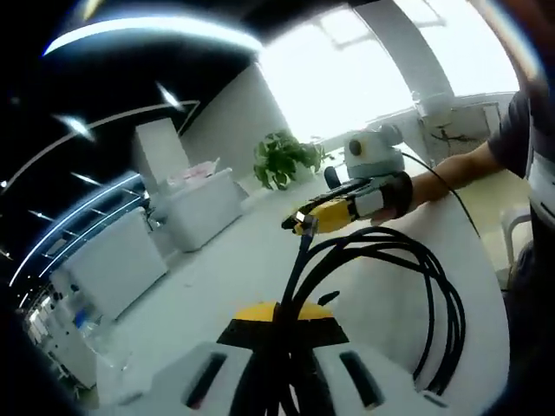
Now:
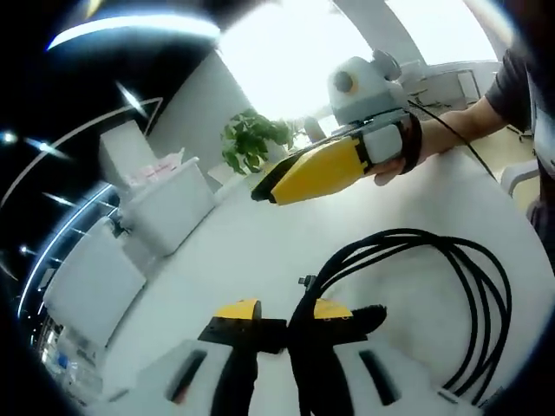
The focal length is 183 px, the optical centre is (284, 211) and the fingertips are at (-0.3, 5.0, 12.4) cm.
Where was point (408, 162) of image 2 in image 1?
[399, 211]
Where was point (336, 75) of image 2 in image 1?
[351, 142]
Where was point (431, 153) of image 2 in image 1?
[422, 202]
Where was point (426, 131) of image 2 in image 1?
[416, 186]
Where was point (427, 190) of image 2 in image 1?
[416, 228]
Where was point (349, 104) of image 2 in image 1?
[358, 164]
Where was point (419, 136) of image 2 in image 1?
[406, 190]
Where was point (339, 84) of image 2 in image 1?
[352, 149]
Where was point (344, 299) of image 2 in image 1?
[332, 304]
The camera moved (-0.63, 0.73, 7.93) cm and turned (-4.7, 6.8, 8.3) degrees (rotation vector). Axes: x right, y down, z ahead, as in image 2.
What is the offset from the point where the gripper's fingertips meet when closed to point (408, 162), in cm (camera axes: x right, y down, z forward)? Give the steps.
In image 1: (399, 211)
Lens distortion: too large to triangulate
Depth ≈ 14.5 cm
Right of the camera ≈ 12.2 cm
Down from the camera ≈ -4.8 cm
Offset = (right, down, depth) - fingertips = (12.2, -4.8, 14.5) - (-0.3, 5.0, 12.4) = (12.5, -9.8, 2.1) cm
Between the fingers? no
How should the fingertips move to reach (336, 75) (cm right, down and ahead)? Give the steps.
In image 1: (351, 142)
Lens distortion: too large to triangulate
Depth ≈ 13.7 cm
Right of the camera ≈ 5.1 cm
Down from the camera ≈ -13.2 cm
Offset = (right, down, depth) - fingertips = (5.1, -13.2, 13.7) - (-0.3, 5.0, 12.4) = (5.4, -18.2, 1.3) cm
Between the fingers? no
